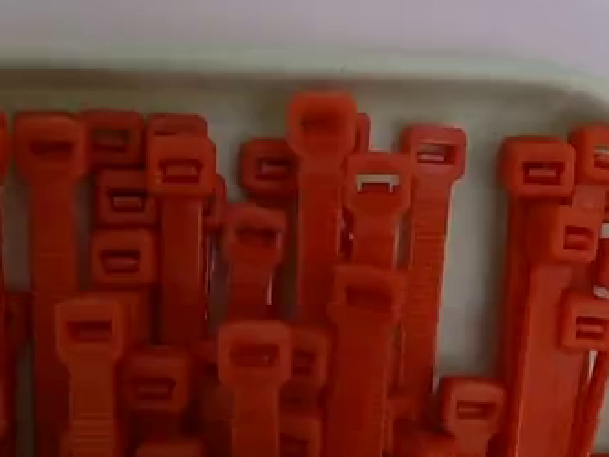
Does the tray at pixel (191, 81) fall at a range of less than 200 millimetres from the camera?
Yes.

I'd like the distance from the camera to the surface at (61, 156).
About 97 millimetres.

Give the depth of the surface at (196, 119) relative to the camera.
About 104 millimetres.

